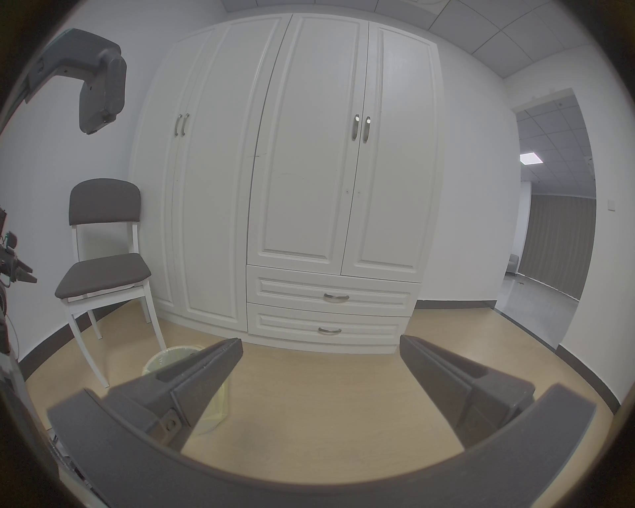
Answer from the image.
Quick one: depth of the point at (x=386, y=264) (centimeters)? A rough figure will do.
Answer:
70 cm
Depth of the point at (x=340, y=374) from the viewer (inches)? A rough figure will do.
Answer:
27 in
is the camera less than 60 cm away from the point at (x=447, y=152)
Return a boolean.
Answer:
false
